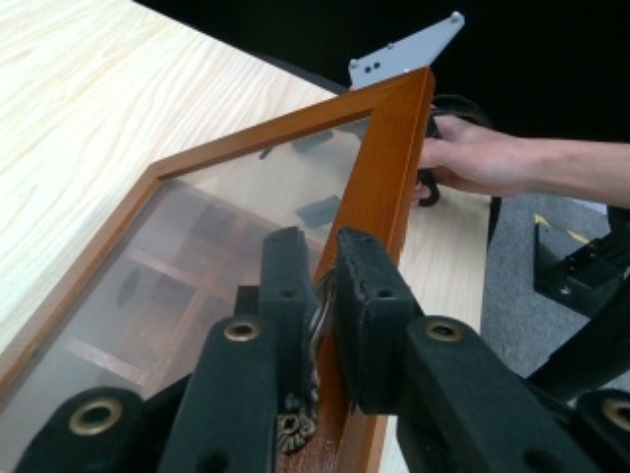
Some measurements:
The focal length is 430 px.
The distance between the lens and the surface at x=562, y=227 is 168.7 cm.
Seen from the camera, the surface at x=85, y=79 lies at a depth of 39.4 cm.
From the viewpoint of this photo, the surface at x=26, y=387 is 21.2 cm away.
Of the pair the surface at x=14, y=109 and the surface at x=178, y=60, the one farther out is the surface at x=178, y=60.
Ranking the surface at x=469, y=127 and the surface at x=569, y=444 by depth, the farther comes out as the surface at x=469, y=127.
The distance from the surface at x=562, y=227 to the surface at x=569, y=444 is 186.3 cm.
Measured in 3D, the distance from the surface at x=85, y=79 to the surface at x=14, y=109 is 7.3 cm.
